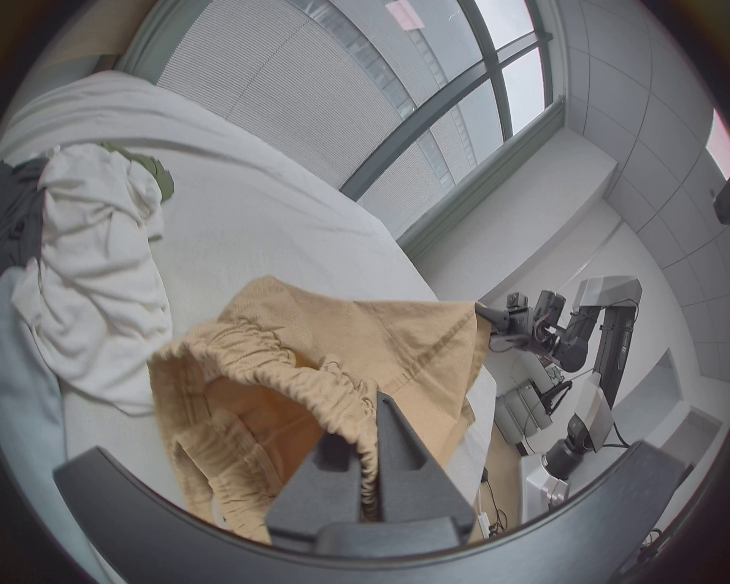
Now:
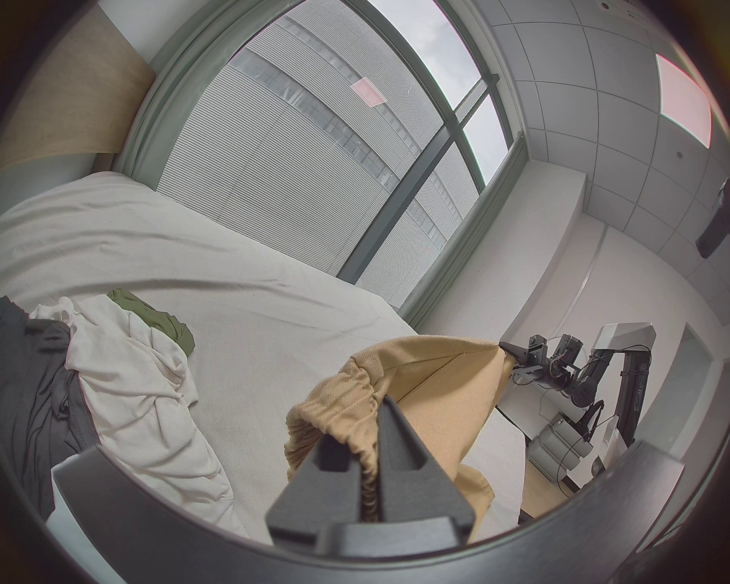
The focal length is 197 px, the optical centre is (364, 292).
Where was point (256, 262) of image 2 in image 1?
[254, 151]
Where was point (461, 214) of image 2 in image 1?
[477, 159]
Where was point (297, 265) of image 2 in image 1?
[297, 167]
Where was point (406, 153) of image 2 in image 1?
[434, 79]
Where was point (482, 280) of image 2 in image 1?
[484, 230]
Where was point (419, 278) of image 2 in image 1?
[422, 213]
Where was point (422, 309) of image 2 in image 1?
[421, 244]
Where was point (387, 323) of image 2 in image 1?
[383, 242]
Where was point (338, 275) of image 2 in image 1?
[338, 189]
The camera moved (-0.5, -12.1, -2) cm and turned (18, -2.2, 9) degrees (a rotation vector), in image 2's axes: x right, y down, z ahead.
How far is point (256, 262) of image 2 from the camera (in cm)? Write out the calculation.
In image 1: (254, 151)
Lens distortion: too large to triangulate
Depth by eye ≈ 70.3 cm
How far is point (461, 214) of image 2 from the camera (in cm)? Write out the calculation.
In image 1: (477, 159)
Lens distortion: too large to triangulate
Depth by eye ≈ 187.0 cm
